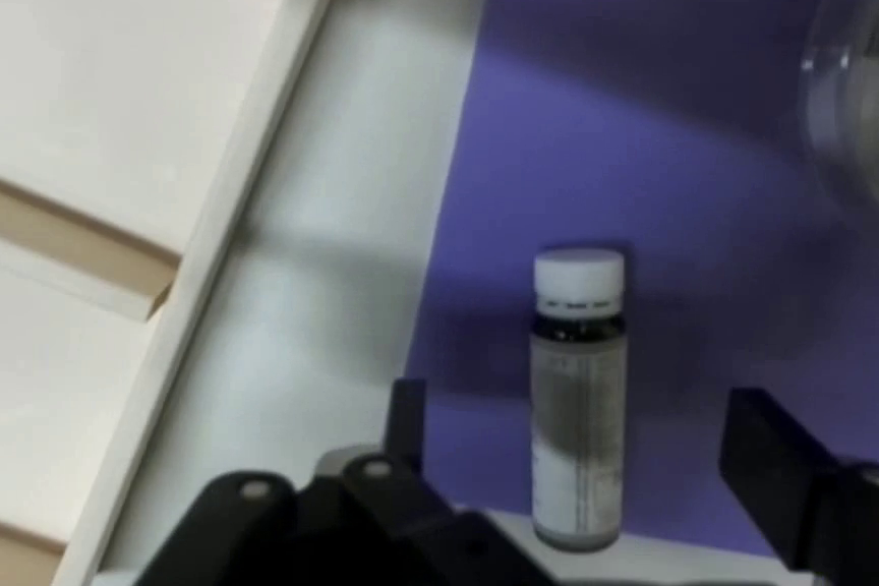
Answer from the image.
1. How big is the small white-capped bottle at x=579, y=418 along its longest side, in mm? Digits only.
84
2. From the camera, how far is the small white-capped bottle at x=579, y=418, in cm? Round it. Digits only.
20
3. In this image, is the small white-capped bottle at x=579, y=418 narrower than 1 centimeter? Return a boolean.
false
